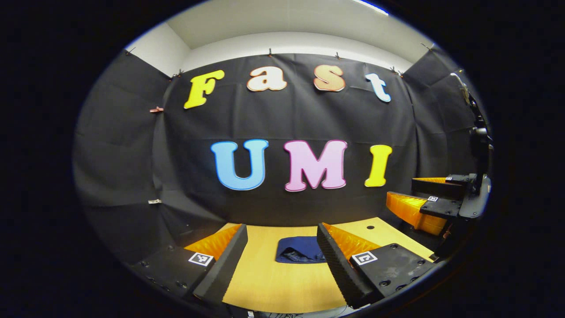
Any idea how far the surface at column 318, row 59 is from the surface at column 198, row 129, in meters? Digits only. 0.885
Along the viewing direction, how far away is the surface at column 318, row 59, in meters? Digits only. 0.675
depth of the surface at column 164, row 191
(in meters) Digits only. 0.657
